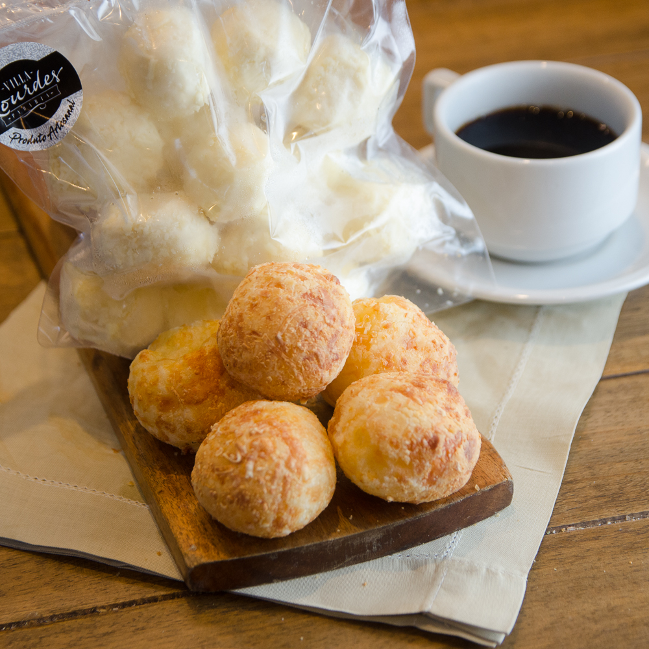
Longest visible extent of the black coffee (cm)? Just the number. 5.5
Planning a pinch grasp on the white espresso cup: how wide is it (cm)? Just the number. 6.5
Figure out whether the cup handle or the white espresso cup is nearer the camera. white espresso cup
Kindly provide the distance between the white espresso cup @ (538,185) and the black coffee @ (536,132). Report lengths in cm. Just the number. 4.0
